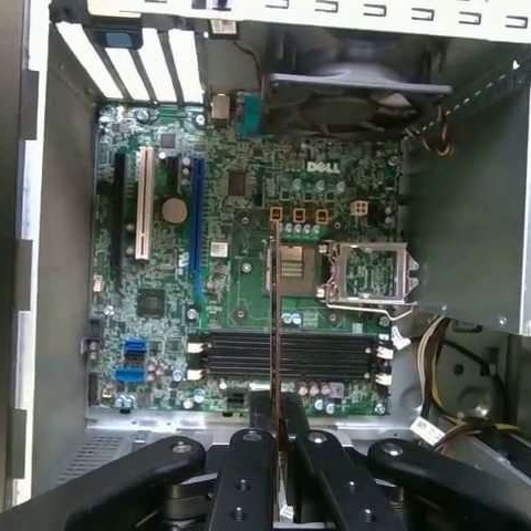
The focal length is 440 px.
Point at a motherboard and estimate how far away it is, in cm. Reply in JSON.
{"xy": [193, 193], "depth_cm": 34.1}
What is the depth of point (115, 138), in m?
0.344
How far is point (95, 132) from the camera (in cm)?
34.4
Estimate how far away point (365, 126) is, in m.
0.277
